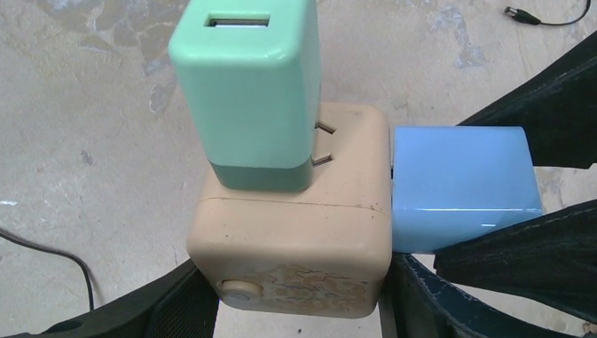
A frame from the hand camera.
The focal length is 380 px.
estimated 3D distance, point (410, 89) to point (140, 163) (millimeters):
208
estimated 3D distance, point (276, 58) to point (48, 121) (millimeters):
247
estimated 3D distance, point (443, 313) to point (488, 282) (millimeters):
41
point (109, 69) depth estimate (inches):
10.6
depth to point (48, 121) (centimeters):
26.1
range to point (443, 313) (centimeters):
7.8
